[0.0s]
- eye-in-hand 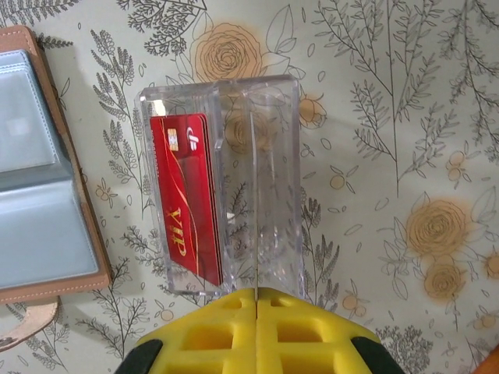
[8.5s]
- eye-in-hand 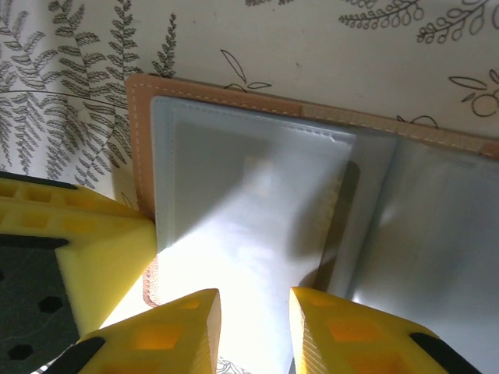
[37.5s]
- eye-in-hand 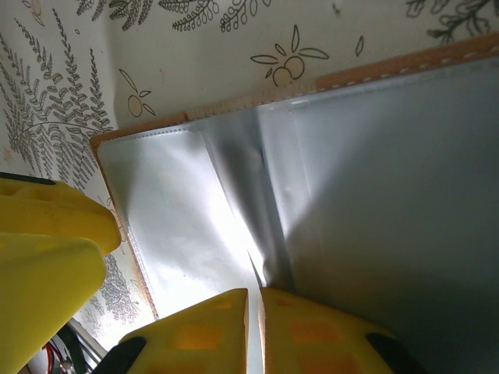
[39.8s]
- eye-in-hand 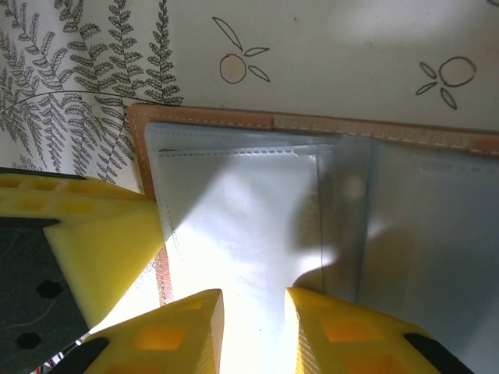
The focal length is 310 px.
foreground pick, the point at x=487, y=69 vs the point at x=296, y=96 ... point at x=487, y=69
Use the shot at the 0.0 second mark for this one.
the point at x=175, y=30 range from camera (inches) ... 6.6
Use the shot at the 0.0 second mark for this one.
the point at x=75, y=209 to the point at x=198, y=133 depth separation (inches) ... 1.8
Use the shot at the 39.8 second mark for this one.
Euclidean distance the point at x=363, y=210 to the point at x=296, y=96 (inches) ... 1.3
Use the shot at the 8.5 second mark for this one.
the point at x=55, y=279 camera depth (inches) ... 3.3
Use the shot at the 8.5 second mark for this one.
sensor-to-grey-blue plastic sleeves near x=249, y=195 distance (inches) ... 3.5
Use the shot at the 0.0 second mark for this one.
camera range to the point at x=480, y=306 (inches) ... 8.6
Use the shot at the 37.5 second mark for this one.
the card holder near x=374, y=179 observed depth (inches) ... 2.5
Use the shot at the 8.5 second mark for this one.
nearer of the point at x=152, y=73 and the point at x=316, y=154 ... point at x=316, y=154
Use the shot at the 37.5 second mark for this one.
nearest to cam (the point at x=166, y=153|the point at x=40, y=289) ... point at x=40, y=289
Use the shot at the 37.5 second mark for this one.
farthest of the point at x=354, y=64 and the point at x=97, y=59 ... point at x=97, y=59
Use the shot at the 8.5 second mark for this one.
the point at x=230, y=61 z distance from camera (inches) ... 3.5
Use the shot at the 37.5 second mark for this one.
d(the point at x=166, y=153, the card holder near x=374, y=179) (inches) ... 2.7
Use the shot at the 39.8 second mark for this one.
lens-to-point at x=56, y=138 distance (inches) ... 5.7
